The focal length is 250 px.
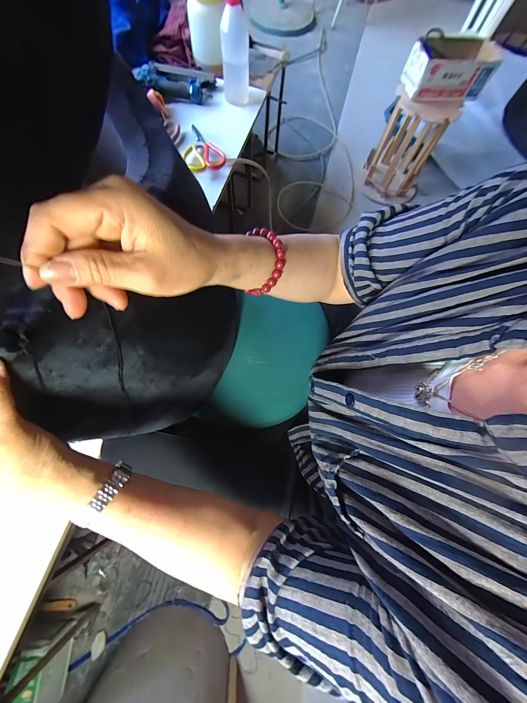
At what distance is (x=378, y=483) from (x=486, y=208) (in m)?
0.22

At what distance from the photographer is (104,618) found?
0.69m

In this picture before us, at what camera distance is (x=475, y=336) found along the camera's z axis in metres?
0.17

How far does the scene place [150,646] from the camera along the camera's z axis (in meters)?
0.56

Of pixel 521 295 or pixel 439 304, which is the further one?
pixel 439 304

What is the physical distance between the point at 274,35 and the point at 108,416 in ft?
6.43

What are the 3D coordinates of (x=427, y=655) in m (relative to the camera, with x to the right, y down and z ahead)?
(0.076, 0.142, 0.119)

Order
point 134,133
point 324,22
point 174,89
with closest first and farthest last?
1. point 134,133
2. point 174,89
3. point 324,22

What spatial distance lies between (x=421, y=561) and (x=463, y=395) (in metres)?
0.10

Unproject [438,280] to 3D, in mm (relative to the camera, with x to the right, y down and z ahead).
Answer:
(142, -58, 207)

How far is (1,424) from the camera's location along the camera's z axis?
0.512ft

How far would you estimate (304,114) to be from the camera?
1238 millimetres

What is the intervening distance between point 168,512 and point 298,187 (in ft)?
4.21

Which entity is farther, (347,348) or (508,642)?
(347,348)

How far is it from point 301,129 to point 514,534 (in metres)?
1.59

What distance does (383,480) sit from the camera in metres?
0.19

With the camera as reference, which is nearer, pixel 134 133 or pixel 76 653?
pixel 134 133

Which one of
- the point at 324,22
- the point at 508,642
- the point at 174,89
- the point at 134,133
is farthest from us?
the point at 324,22

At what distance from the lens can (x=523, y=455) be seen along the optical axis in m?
0.12

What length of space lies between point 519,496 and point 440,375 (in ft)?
0.28

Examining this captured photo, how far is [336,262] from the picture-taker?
12.45 inches

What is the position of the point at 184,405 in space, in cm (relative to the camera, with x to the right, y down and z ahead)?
(-12.5, 8.5, 40.2)

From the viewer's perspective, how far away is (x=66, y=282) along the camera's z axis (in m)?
0.15
